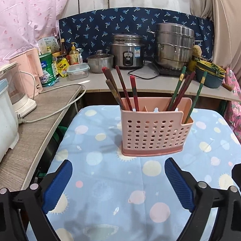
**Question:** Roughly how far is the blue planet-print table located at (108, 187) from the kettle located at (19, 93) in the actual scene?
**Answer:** About 56.2 centimetres.

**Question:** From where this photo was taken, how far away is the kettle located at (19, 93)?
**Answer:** About 44.0 centimetres.

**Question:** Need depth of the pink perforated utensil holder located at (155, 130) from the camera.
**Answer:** About 27.9 centimetres.

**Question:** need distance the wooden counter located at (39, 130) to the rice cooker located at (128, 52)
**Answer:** About 71.3 centimetres.

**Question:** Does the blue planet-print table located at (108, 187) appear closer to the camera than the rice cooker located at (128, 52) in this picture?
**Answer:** Yes.

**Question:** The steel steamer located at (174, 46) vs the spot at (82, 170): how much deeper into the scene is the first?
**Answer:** About 31.8 centimetres.

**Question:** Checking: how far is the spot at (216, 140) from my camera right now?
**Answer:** About 35.3 centimetres.

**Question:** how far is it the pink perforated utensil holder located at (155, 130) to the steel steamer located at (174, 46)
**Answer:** About 63.5 centimetres.

